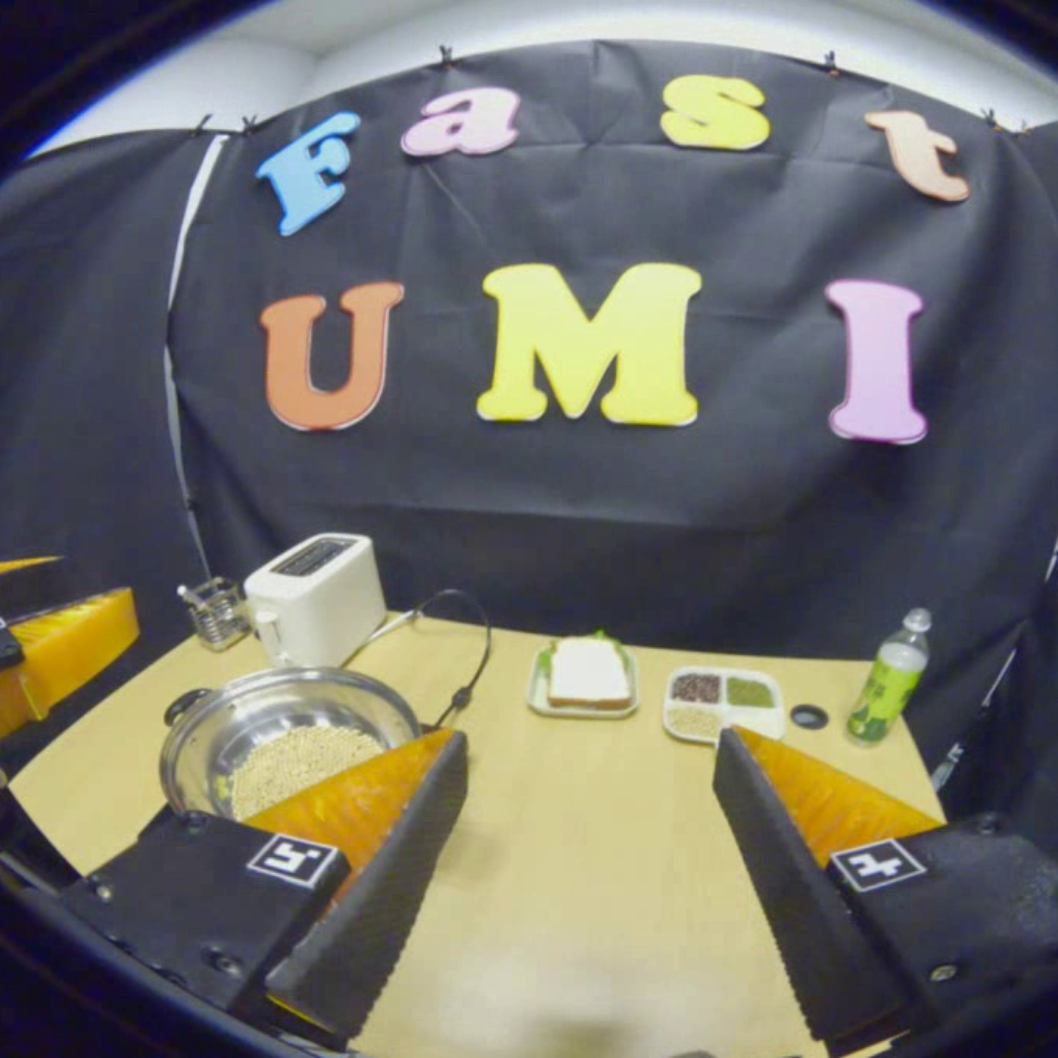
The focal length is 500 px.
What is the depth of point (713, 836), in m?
0.42
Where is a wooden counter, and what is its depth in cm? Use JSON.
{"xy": [604, 845], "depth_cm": 41.5}
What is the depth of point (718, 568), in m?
0.83
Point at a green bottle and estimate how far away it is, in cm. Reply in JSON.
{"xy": [887, 697], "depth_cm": 48.7}
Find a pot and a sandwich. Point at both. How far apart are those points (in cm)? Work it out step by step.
Pot: pixel (288, 738), depth ≈ 38.5 cm
Sandwich: pixel (587, 676), depth ≈ 63.8 cm
Gap across the image ≈ 28.6 cm
Depth gap = 63.8 − 38.5 = 25.3 cm
Total distance = √(gap across the image² + depth gap²) = √(28.6² + 25.3²) = 38.2 cm
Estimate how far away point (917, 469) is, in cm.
70.1
